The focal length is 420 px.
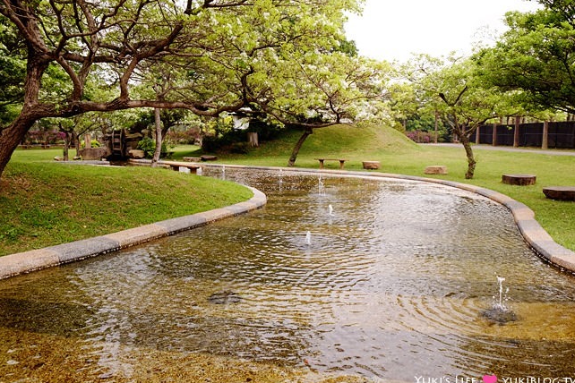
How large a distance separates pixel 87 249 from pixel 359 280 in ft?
14.8

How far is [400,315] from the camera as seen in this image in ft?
15.5

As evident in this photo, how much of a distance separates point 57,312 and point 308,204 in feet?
27.8

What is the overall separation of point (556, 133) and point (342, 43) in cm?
1831

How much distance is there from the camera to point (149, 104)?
28.9ft

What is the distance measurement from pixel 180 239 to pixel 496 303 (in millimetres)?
5634

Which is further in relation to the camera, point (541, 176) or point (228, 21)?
point (541, 176)

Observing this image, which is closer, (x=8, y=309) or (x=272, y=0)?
(x=8, y=309)

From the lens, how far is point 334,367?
3.63 metres

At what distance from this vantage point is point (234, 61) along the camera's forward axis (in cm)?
902

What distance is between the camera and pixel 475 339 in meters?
4.14

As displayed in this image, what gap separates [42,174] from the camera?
33.9 feet

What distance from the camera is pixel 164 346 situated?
13.0 feet

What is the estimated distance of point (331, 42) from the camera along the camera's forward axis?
888 centimetres

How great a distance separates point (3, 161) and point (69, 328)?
19.2 ft

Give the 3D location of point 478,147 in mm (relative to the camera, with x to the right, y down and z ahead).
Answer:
(17354, -4023, 38547)

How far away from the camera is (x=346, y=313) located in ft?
15.6

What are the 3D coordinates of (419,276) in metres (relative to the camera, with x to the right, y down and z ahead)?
(1.88, 1.22, 6.03)

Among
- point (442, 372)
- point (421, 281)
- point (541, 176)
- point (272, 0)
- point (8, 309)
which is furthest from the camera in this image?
point (541, 176)

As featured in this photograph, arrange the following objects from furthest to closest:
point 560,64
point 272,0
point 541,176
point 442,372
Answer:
point 541,176
point 560,64
point 272,0
point 442,372

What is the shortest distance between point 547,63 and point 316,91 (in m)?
7.07

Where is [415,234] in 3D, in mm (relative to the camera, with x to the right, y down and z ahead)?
(2603, 886, 8654)

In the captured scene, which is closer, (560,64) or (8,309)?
(8,309)
